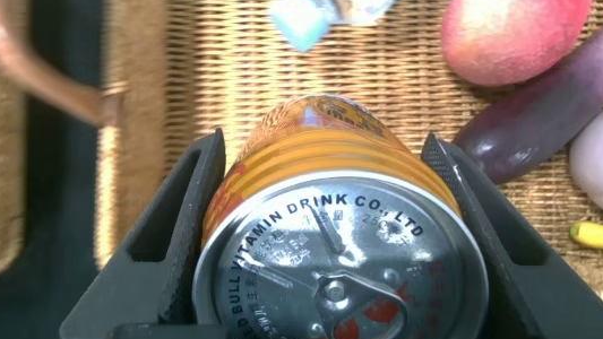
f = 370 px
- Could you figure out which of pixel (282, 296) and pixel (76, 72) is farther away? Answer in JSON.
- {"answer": "pixel (76, 72)"}
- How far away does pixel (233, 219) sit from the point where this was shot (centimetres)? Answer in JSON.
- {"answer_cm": 7.9}
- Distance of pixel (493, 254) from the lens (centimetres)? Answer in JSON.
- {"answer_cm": 8.4}
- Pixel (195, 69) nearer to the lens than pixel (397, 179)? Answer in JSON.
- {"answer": false}
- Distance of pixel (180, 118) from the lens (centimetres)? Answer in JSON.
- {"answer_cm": 25.0}
